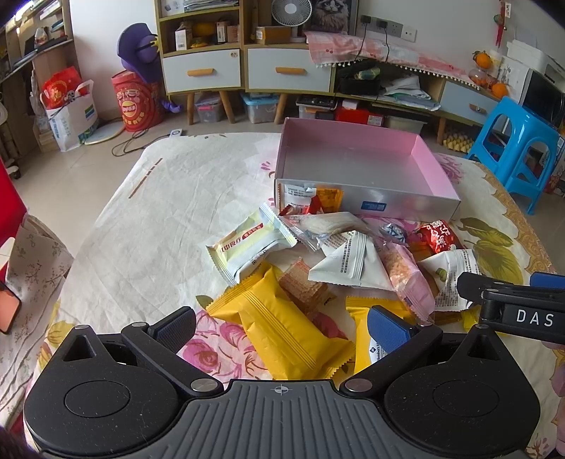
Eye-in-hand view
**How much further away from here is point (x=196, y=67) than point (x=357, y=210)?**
Roughly 60.4 centimetres

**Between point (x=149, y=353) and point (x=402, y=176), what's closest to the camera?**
Point (x=149, y=353)

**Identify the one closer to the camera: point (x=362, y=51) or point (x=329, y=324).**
Point (x=329, y=324)

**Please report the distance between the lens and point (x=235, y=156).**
Roughly 42.0 centimetres

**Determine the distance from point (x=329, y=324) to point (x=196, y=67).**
Roughly 117.7 centimetres

